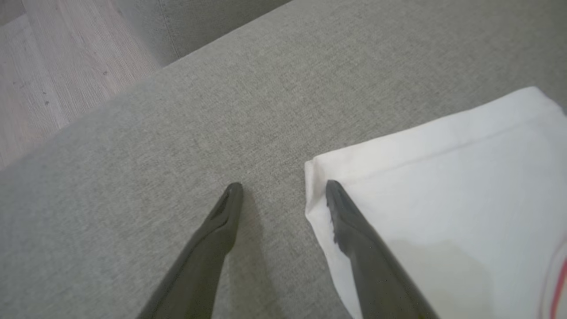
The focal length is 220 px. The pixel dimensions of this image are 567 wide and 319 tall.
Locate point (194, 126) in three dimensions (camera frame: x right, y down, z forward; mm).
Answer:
(-46, -22, 112)

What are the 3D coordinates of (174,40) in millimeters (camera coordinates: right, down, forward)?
(-139, -164, 272)

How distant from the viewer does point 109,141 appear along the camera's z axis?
4.54 inches

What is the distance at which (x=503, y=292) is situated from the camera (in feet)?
0.28

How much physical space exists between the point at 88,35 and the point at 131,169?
2.355 ft

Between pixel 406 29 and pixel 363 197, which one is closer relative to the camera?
pixel 363 197

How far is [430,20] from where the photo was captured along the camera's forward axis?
125 millimetres

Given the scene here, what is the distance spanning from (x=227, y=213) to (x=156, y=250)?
0.138 ft

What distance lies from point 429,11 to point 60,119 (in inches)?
28.60

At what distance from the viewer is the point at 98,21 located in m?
0.56

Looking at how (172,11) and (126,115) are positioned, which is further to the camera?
(172,11)

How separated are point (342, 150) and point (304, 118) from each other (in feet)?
0.08

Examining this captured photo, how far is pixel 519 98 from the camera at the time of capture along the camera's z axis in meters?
0.11

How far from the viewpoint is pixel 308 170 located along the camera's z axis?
0.333 ft

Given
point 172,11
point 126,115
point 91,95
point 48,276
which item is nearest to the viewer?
point 48,276

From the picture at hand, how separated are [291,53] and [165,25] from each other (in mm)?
225

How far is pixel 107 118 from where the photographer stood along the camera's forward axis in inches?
4.83

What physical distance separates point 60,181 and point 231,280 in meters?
0.11

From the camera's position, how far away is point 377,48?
0.12 meters

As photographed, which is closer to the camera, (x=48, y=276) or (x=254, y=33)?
(x=48, y=276)

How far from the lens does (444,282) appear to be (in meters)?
0.09

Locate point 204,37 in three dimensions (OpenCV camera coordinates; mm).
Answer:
(-101, -169, 273)

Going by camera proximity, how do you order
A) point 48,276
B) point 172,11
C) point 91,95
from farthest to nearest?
point 91,95, point 172,11, point 48,276
